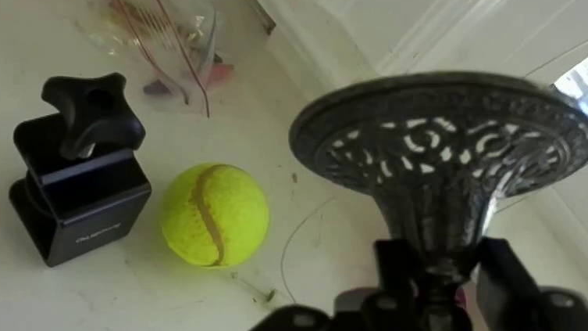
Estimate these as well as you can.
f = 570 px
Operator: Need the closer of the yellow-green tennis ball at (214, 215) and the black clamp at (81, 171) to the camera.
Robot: The black clamp.
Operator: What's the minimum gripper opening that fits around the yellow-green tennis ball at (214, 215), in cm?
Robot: 6.2 cm.
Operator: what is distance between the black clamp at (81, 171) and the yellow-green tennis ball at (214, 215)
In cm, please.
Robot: 7.4 cm.
